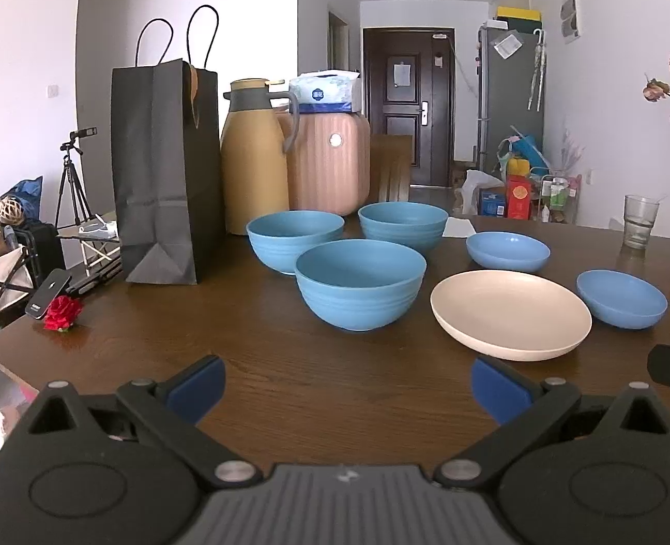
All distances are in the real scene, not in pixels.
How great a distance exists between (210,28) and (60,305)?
3241mm

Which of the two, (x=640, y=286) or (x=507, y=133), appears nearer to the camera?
(x=640, y=286)

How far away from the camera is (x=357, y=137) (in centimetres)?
77.8

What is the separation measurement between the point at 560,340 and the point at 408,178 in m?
0.760

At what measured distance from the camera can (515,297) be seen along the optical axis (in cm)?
47.2

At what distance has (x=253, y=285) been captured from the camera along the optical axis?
554 mm

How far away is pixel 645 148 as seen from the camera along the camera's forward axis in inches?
44.74

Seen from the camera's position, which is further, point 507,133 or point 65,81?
point 507,133

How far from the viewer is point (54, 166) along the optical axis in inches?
83.98

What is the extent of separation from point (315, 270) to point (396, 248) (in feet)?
0.349

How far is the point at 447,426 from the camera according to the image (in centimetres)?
29.2

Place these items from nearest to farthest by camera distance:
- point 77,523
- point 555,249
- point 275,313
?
point 77,523 < point 275,313 < point 555,249

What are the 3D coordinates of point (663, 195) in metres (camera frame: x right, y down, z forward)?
(1.207, -0.278, 1.020)

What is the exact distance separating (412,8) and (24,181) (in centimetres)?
474.4

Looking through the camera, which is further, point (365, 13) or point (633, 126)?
point (365, 13)

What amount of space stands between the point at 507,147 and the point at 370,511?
10.377 feet

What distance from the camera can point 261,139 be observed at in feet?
2.331

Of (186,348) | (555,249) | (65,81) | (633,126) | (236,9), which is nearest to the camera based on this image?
(186,348)

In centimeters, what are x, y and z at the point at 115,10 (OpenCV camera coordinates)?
(-231.3, -267.1, 281.8)

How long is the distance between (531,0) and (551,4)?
2.754ft

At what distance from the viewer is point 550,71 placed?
2.423m

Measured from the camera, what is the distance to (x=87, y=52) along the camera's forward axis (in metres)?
3.025

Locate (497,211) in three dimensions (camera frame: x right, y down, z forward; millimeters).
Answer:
(946, -351, 2095)
